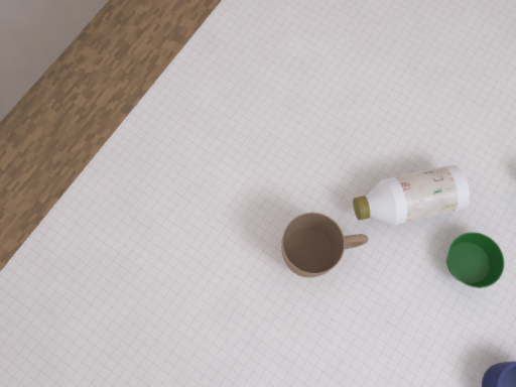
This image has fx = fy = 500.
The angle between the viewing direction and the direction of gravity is 17°.
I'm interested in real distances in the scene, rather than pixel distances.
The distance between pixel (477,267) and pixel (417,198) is 5.0 inches.
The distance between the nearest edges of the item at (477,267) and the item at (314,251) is 4.1 inches.
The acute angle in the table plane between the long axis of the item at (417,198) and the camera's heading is 77°.
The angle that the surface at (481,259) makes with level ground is 0°.
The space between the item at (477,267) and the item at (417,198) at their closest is 1.2 inches.
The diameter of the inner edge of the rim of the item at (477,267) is 2.6 inches.
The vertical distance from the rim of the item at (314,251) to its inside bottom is 2.5 inches.
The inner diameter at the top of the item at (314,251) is 2.8 inches.
